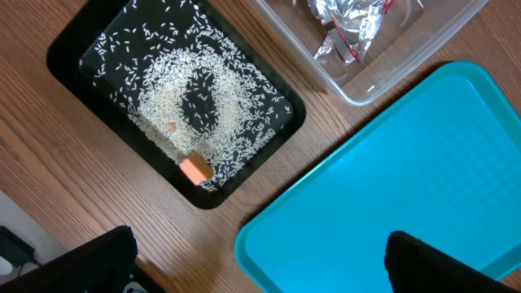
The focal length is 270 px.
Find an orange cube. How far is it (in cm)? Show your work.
Pixel: (196, 169)
Endpoints: (186, 157), (206, 180)
Size in pixels = sqrt((206 - 186)^2 + (180 - 157)^2) = 30 px
True size: about 3.8 cm
Depth = focal length * true size / size in pixels = 270 * 3.8 / 30 = 34.2 cm
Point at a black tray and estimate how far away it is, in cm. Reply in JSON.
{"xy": [73, 56], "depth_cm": 32.6}
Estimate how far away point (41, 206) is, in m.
0.367
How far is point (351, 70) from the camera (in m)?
0.343
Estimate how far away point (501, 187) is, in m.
0.370
